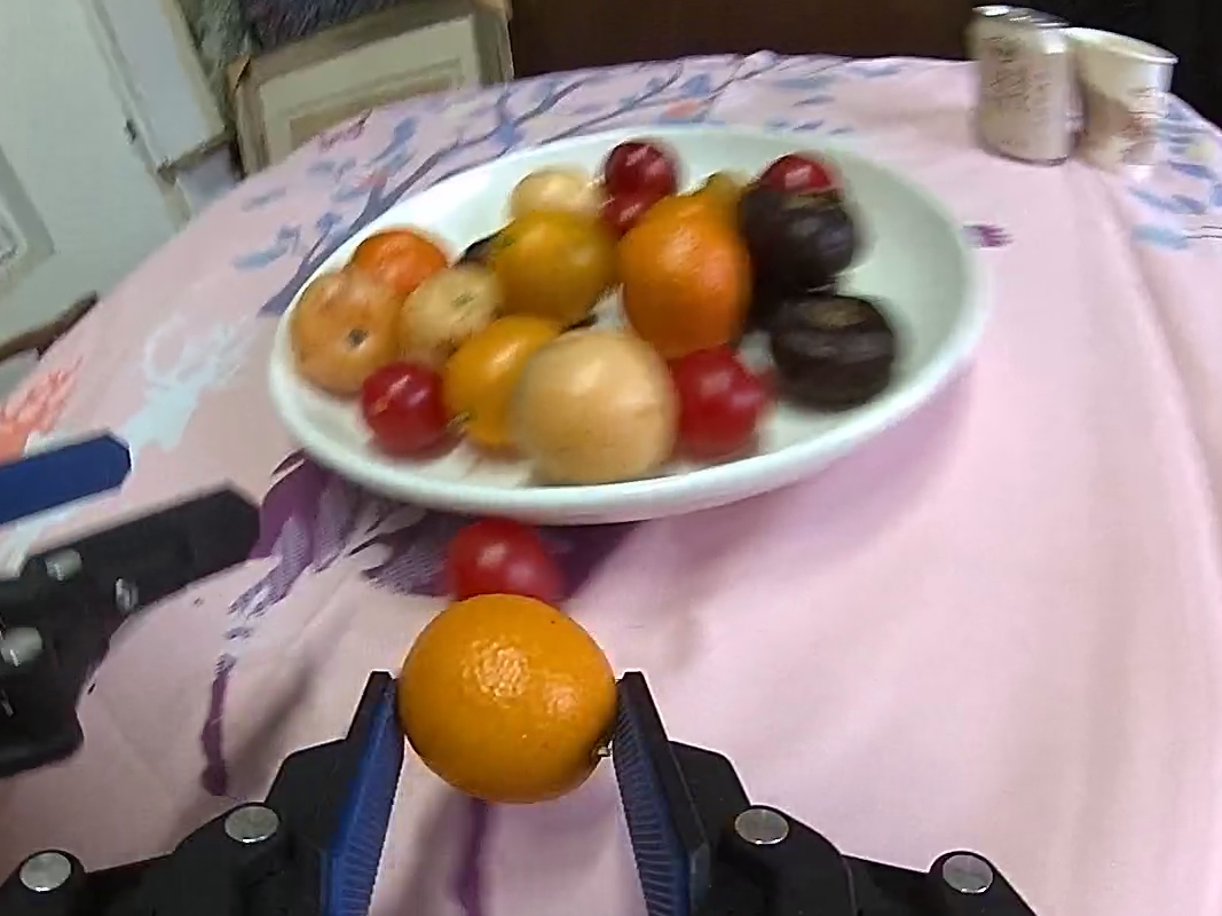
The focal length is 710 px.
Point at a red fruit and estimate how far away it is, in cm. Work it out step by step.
Position in the image: (495, 557)
Edge pixels: (448, 557), (555, 562)
Apparent span = √((555 − 448)² + (562 − 557)²) = 107 px
Physical span ≈ 2.6 cm
Distance from the camera = focal length × physical span / apparent span = 710 × 2.6 / 107 = 17.3 cm
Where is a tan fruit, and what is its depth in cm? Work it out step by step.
Position in the image: (597, 397)
Edge pixels: (513, 405), (676, 405)
Apparent span = 676 − 513 = 163 px
Physical span ≈ 4.0 cm
Distance from the camera = focal length × physical span / apparent span = 710 × 4.0 / 163 = 17.4 cm
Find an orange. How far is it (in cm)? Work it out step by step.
Position in the image: (502, 686)
Edge pixels: (409, 654), (604, 743)
Apparent span = √((604 − 409)² + (743 − 654)²) = 214 px
Physical span ≈ 3.5 cm
Distance from the camera = focal length × physical span / apparent span = 710 × 3.5 / 214 = 11.6 cm
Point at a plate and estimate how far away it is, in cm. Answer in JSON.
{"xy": [915, 262], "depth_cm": 20.9}
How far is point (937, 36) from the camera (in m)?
0.747
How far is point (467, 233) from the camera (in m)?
0.319
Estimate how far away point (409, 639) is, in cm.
18.7
